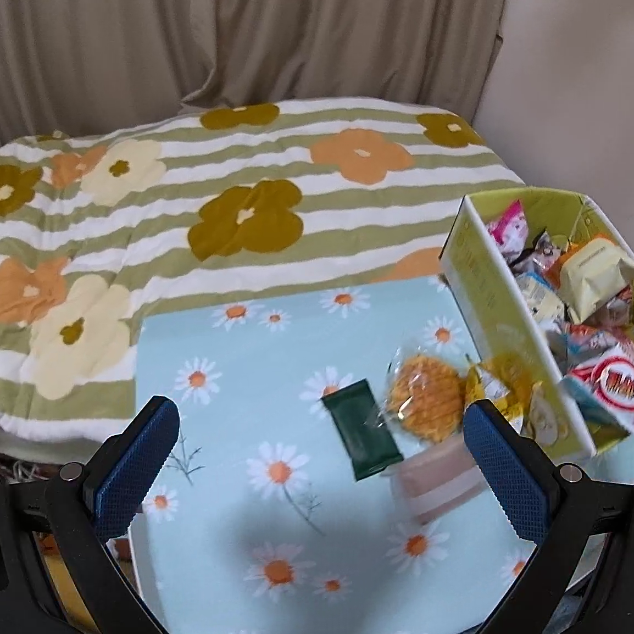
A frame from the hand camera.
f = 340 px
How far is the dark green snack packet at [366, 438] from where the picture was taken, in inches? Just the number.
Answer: 12.4
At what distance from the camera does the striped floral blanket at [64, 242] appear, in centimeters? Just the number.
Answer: 68.2
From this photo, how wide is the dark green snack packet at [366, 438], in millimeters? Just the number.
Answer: 47
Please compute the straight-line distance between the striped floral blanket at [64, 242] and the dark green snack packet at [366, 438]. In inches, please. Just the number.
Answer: 33.8
